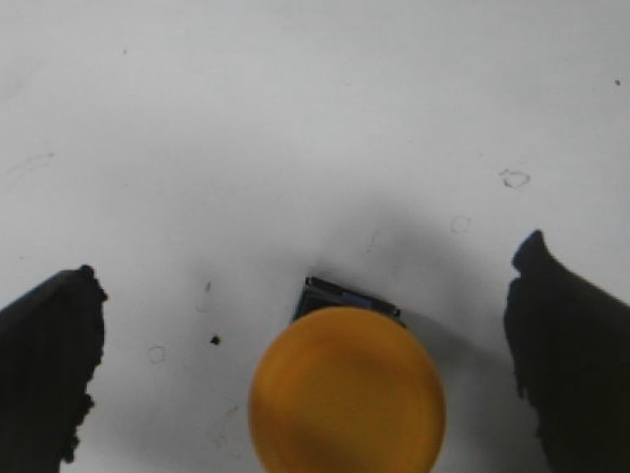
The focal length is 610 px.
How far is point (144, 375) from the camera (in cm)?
19.0
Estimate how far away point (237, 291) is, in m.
0.19
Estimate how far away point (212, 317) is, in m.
0.19
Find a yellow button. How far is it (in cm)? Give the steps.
Pixel: (347, 410)
Edge pixels: (249, 399), (443, 399)
Size in pixels = 443 - 249 = 194 px
True size ≈ 3.8 cm
Depth = focal length · true size / size in pixels = 610 · 3.8 / 194 = 11.9 cm
